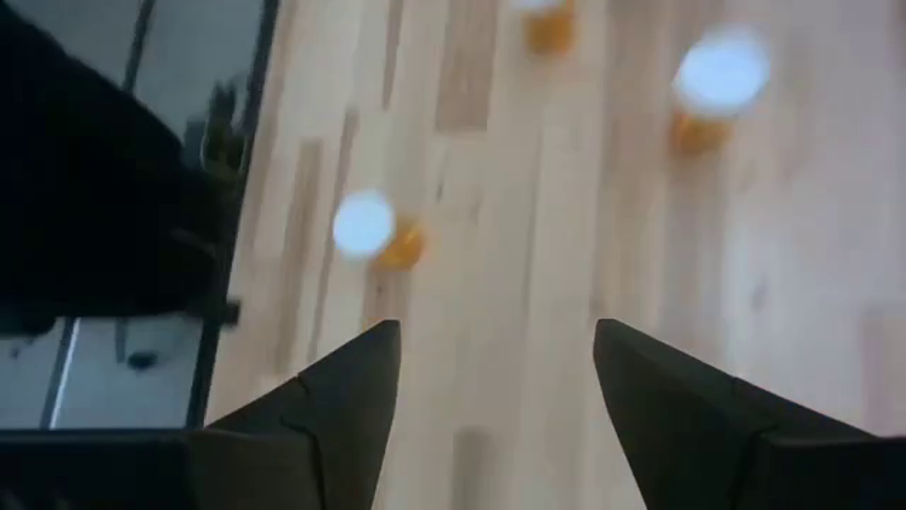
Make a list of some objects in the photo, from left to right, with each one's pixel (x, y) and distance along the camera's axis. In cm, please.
orange pill bottle: [365, 227]; 30.1 cm
orange pill bottle: [726, 70]; 25.4 cm

